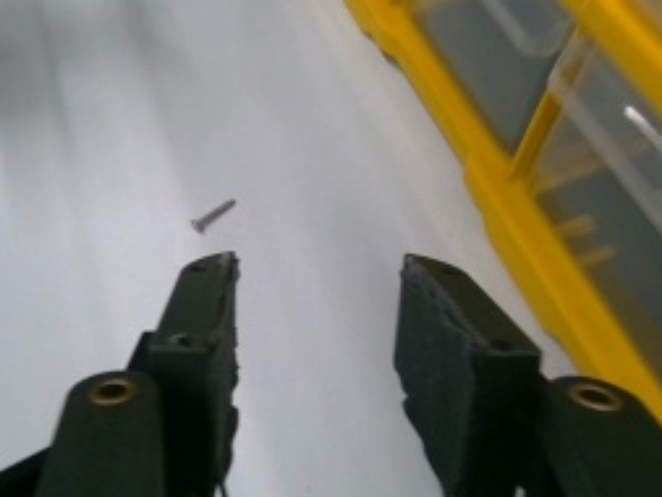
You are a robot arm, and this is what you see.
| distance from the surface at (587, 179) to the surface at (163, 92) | 22.3 cm |
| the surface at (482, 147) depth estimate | 26.4 cm |
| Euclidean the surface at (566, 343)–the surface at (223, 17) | 26.5 cm |
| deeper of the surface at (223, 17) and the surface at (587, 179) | the surface at (223, 17) |
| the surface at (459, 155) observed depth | 27.8 cm |
